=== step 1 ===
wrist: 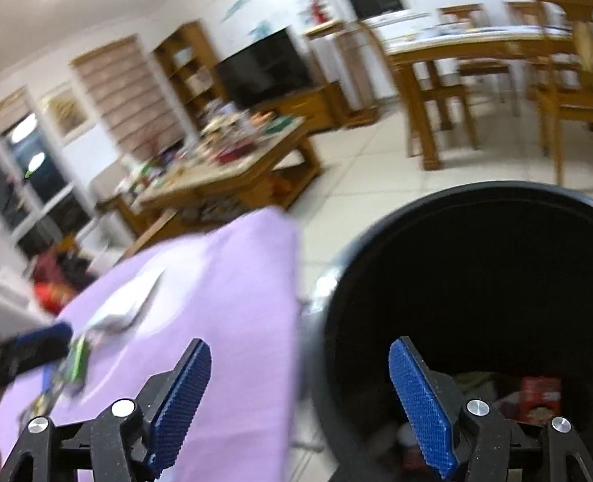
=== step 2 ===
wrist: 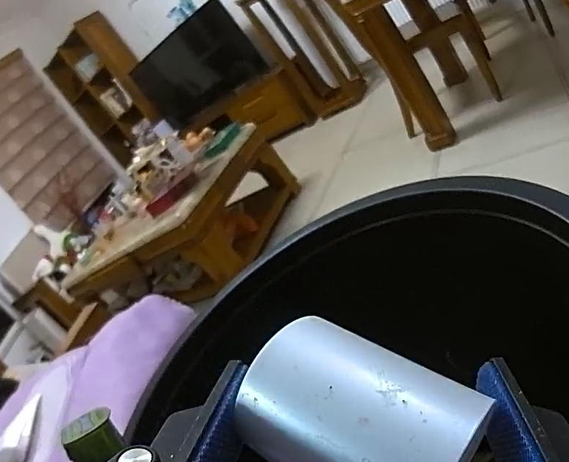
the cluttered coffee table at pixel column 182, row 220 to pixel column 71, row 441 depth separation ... 1.65m.
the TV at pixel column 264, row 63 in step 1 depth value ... 3.14m.
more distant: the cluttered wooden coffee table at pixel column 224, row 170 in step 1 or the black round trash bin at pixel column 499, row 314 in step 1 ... The cluttered wooden coffee table.
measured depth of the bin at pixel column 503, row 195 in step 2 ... 0.19m.
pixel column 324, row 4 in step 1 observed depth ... 2.47m.
